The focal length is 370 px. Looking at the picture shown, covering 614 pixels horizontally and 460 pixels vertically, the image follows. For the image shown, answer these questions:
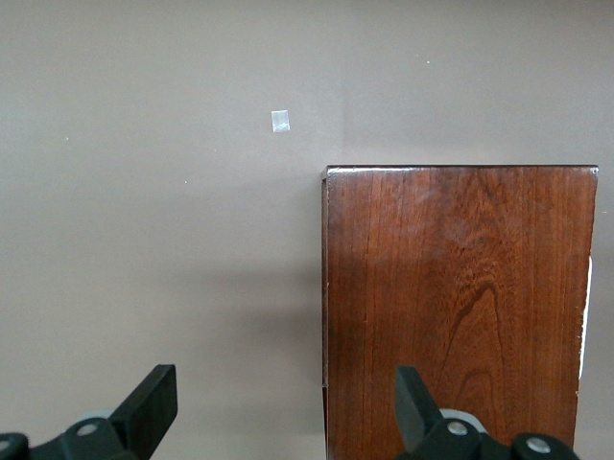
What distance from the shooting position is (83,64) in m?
0.529

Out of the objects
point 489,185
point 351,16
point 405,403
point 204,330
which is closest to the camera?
point 405,403

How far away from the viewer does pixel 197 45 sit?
0.527 m

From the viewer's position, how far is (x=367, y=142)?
54.6 centimetres

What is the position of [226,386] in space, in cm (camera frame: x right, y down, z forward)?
(-13.3, 24.4, 59.1)

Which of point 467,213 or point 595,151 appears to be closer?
point 467,213

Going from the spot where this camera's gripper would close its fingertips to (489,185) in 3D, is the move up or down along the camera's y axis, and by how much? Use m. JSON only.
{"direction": "up", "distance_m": 0.108}

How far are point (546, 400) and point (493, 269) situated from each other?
0.150 metres

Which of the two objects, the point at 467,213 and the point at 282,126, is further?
the point at 282,126

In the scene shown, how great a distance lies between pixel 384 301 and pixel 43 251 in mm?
522

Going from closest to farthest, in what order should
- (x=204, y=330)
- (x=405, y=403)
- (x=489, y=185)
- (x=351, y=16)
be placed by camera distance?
(x=405, y=403), (x=489, y=185), (x=351, y=16), (x=204, y=330)

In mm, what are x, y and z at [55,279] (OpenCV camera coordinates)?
(-393, 70, 569)

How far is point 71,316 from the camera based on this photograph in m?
0.576

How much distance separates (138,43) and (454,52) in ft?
1.484

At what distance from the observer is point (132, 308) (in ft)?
1.885

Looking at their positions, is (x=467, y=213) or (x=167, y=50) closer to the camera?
(x=467, y=213)

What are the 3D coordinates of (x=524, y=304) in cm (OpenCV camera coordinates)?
(21.0, 6.9, 36.2)

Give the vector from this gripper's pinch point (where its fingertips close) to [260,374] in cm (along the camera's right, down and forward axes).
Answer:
(-6.8, 16.1, 42.5)

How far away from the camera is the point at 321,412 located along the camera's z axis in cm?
59.7

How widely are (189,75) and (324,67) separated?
0.195 m

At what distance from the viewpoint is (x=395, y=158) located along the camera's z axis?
54.9 cm

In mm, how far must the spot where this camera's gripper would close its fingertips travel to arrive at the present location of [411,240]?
223

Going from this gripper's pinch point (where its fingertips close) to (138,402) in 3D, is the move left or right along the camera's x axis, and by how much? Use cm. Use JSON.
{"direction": "left", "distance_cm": 4.6}

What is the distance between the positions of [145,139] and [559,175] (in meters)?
0.522

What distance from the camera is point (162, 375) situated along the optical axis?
0.139 metres

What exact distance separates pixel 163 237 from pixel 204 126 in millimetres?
176

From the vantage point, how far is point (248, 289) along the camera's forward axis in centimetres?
57.2
